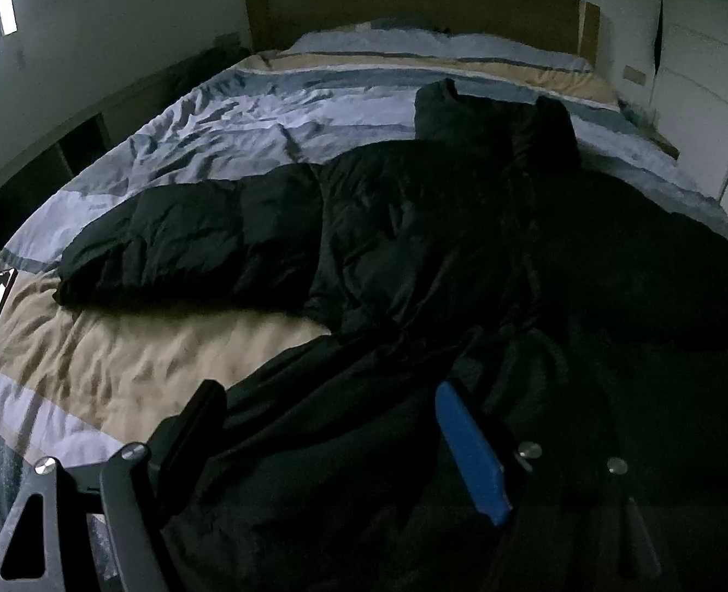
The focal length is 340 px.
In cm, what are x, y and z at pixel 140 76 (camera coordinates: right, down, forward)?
(-108.3, -110.7, 113.5)

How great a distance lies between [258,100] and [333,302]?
0.81 m

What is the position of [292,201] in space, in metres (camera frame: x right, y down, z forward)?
(-0.076, -0.102, 0.346)

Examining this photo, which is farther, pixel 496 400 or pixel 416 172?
pixel 416 172

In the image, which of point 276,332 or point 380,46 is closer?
point 276,332

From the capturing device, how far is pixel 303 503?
0.14 m

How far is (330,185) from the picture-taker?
0.37 metres

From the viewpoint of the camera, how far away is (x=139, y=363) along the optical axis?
26.1 centimetres

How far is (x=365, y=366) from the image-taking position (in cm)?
19.9

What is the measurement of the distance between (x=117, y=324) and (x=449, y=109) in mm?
557

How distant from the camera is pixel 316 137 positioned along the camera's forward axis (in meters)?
0.58

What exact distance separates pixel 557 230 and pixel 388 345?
265mm

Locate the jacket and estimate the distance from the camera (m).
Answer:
(182, 242), 0.293 m

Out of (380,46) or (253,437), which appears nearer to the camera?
(253,437)

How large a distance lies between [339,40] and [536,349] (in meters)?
1.56

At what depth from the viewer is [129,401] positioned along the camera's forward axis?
237 mm

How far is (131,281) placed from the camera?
0.28 metres

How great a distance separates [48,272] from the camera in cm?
33.4
